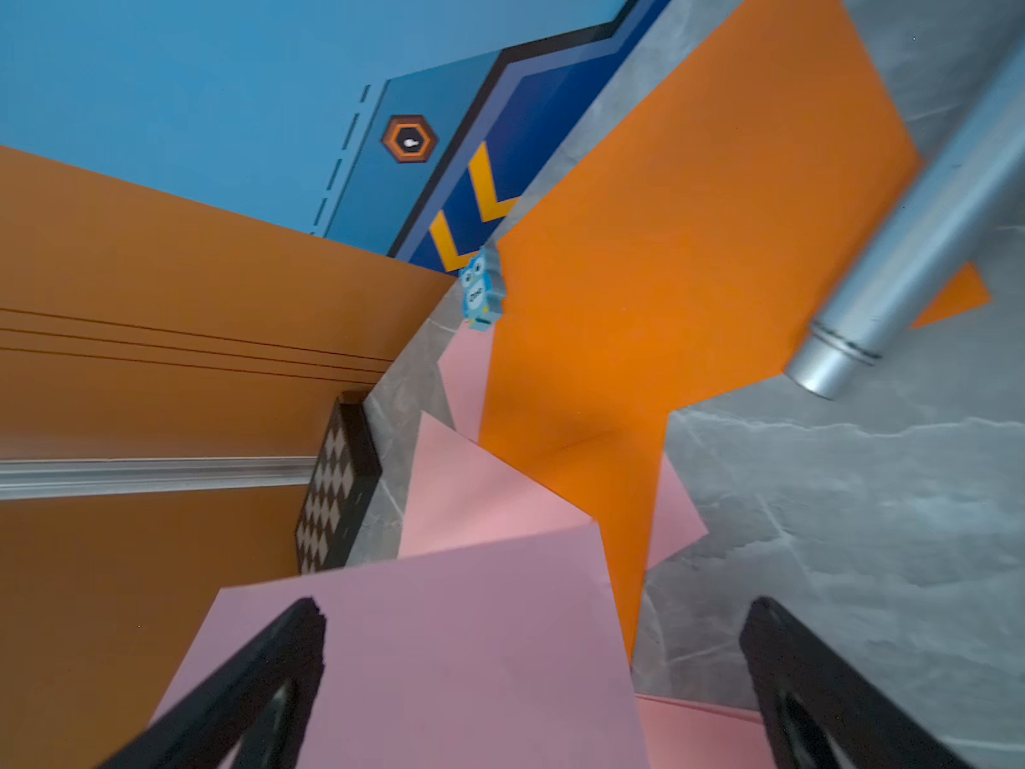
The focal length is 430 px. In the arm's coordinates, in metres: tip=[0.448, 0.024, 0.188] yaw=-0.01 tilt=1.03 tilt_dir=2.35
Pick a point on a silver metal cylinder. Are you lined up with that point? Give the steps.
Silver metal cylinder: at (930, 219)
Going straight down, the gripper lands at: (819, 538)
Error right in the image ≈ 0.059 m
Error up in the image ≈ 0.119 m
Image right, in the arm's axes = (cos(yaw), sin(yaw)) = (cos(-0.01), sin(-0.01)) = (1.000, -0.010)
Image up, in the arm's axes = (-sin(yaw), cos(yaw)) = (0.010, 1.000)
Move = error right * image right + error up * image up = 0.059 * (1.000, -0.010) + 0.119 * (0.010, 1.000) = (0.060, 0.118) m
Target = tip + move = (0.448, 0.024) + (0.060, 0.118) = (0.508, 0.142) m
Length of the move = sqrt(0.060^2 + 0.118^2) = 0.132 m
Lined up (within 0.02 m)? 0.132 >= 0.02, so no
